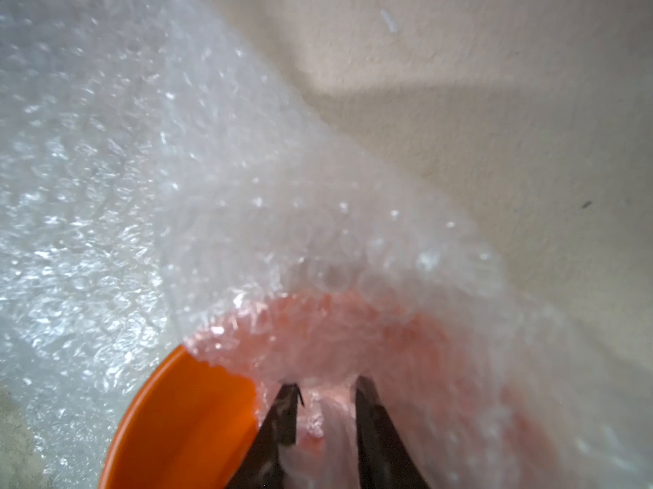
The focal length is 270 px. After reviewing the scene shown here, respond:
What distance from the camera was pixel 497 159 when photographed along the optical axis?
95 millimetres

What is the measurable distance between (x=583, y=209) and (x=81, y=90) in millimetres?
237

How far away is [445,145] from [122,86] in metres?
0.159

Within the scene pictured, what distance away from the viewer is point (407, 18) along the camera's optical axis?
0.318ft

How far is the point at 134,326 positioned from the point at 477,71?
0.678ft

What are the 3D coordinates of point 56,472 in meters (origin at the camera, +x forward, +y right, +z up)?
(0.215, -0.211, -0.166)

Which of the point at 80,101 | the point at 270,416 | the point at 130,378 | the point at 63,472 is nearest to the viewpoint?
the point at 270,416

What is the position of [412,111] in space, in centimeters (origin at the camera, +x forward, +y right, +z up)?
(10.1, 3.1, 4.6)

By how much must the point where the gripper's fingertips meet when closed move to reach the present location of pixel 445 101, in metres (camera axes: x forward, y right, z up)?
(0.001, 0.041, 0.097)

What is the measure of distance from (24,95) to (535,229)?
27.6 cm

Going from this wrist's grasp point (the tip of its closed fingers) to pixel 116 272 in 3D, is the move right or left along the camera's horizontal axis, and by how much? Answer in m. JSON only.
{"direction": "left", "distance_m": 0.124}

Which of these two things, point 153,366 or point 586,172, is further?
point 153,366

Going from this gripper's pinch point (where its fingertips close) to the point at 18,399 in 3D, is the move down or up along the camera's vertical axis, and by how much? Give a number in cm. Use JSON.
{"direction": "down", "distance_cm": 6.5}

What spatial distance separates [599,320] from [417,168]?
7.8 centimetres

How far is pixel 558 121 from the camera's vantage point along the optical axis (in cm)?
8.9

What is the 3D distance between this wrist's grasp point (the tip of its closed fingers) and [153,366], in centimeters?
12.6

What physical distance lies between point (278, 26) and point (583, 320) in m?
0.151

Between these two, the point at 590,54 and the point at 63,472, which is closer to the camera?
the point at 590,54

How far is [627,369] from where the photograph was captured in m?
0.093

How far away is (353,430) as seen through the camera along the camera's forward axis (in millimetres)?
83

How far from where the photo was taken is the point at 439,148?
0.327 feet

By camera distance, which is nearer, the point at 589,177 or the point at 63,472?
the point at 589,177

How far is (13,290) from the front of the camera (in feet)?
0.649

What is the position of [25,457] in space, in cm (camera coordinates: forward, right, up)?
(22.7, -24.8, -16.4)

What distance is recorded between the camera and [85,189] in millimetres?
160

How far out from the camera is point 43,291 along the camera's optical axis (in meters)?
0.187

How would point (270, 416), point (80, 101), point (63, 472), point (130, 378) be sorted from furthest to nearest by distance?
point (63, 472)
point (130, 378)
point (80, 101)
point (270, 416)
